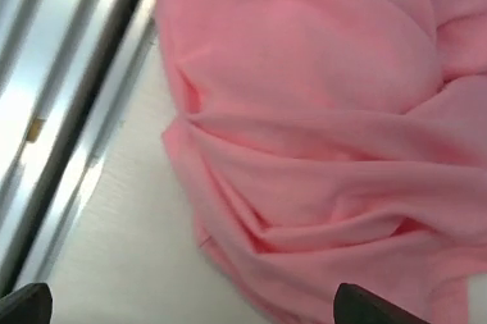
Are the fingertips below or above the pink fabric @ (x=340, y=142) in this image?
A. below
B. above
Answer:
A.
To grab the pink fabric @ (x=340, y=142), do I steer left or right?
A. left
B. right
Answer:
B.
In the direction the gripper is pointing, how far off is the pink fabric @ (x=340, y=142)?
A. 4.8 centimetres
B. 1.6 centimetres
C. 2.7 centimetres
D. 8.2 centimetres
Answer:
D.
